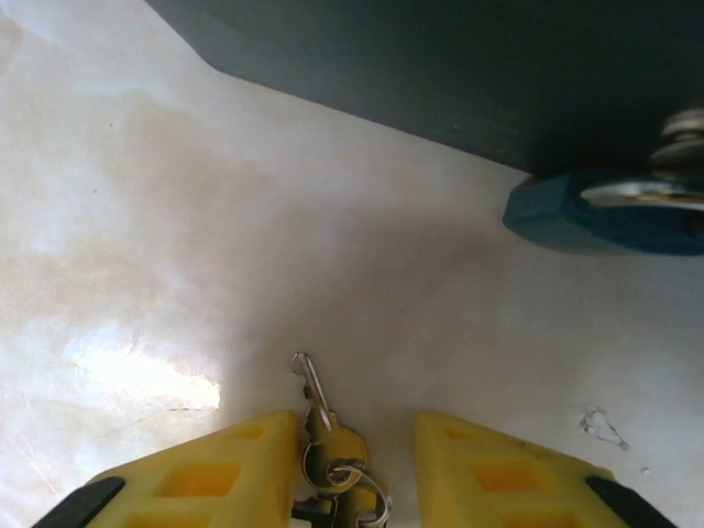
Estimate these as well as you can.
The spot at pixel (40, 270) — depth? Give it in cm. 9.0 cm
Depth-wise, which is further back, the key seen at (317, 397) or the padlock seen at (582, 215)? The key
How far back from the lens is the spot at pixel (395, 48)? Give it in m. 0.051 m
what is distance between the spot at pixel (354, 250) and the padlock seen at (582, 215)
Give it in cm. 4.2 cm
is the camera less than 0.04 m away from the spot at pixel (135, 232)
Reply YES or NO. NO
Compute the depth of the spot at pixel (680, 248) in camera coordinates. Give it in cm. 6.2 cm
